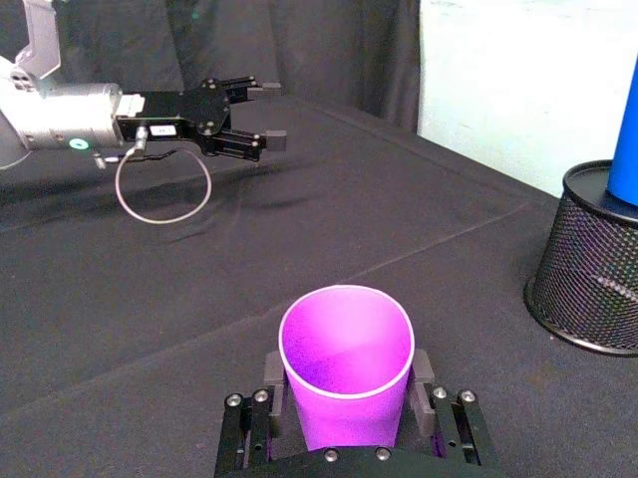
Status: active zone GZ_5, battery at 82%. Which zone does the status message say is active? GZ_5
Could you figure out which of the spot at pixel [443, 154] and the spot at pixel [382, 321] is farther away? the spot at pixel [443, 154]
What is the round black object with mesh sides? a mesh metal container
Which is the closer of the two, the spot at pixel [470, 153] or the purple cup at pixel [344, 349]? the purple cup at pixel [344, 349]
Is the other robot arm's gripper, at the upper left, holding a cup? No, that gripper is empty.
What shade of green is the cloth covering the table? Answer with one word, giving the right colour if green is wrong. Black
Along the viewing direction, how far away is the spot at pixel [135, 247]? 38.0 cm
